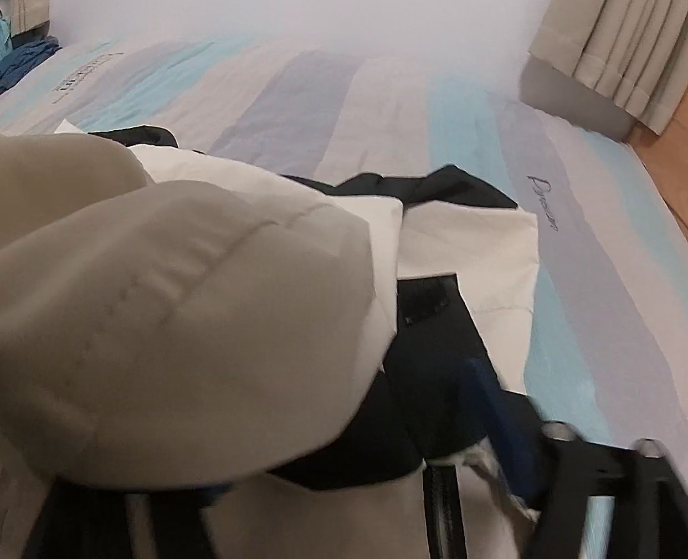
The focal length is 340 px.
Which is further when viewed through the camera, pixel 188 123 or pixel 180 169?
pixel 188 123

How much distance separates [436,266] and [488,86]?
0.729m

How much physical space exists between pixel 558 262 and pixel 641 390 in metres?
0.175

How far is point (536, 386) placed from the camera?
21.3 centimetres

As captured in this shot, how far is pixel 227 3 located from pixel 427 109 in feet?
1.997

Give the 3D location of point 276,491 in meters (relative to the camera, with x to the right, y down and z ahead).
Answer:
(-0.035, 0.103, 0.141)

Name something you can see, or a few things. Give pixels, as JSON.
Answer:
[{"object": "black zipper", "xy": [444, 523]}]

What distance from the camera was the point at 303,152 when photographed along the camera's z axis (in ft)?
1.234

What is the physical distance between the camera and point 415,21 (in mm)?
632

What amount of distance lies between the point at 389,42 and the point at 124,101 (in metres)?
0.605

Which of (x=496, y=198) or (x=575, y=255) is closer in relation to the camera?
(x=496, y=198)

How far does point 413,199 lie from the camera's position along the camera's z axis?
0.911ft

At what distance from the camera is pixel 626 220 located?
1.516ft

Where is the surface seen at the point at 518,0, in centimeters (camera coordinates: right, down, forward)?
(40.3, -68.0, 53.6)

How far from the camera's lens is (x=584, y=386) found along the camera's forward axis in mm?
216

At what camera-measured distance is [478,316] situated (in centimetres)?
23.0

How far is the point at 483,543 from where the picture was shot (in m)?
0.128
